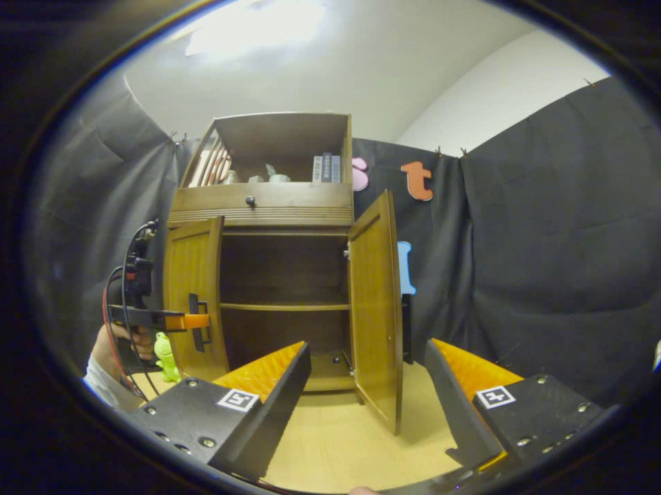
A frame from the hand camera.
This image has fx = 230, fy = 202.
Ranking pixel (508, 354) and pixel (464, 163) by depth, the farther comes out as pixel (464, 163).
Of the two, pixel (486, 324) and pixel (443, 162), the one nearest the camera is pixel (486, 324).
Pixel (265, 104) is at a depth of 2.0 m.
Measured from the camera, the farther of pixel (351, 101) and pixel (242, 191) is pixel (351, 101).
